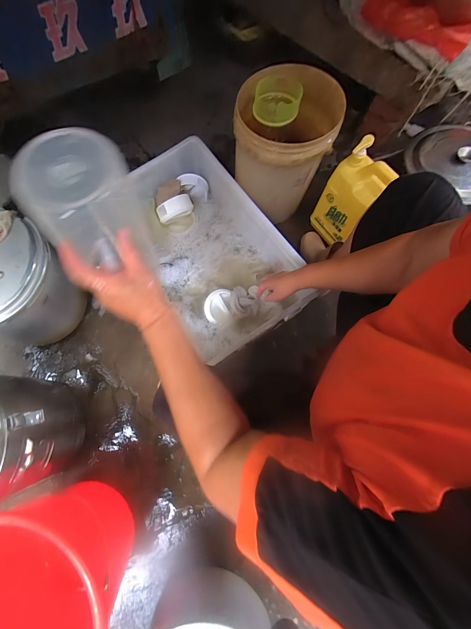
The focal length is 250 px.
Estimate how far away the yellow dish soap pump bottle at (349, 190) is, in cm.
79.5
